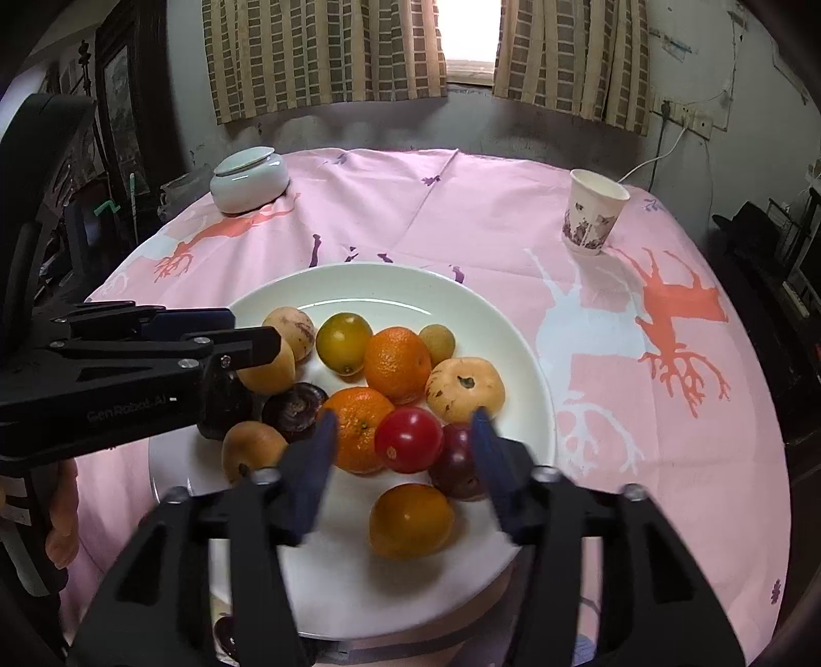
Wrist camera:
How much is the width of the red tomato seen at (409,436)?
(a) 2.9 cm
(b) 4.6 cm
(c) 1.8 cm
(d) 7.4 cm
(a)
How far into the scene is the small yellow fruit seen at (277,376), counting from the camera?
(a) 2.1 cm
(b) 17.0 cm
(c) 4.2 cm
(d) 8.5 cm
(b)
